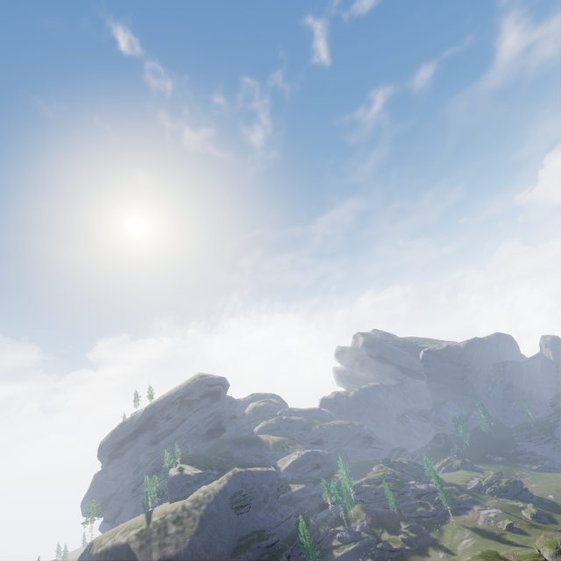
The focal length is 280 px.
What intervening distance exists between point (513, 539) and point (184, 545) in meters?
87.2

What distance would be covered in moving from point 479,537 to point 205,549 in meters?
74.8

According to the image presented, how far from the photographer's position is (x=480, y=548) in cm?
7156

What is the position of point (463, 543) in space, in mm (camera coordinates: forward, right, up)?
(75562, 49234, -70722)

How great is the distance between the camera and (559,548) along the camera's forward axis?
42531 mm

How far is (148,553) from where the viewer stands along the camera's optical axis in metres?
76.0

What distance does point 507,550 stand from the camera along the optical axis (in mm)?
67562

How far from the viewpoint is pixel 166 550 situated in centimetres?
7662

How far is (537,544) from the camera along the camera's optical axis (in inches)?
1774

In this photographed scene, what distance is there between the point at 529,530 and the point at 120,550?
112042 mm

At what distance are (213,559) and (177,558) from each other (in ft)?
31.9

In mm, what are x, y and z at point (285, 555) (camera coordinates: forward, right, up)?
(79000, 1358, -77395)

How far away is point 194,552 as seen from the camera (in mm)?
76875

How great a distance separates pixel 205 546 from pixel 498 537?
3119 inches

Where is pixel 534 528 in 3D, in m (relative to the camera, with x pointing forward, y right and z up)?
(76.75, 69.43, -67.76)

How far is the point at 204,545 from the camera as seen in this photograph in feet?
260

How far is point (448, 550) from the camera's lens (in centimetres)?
7488
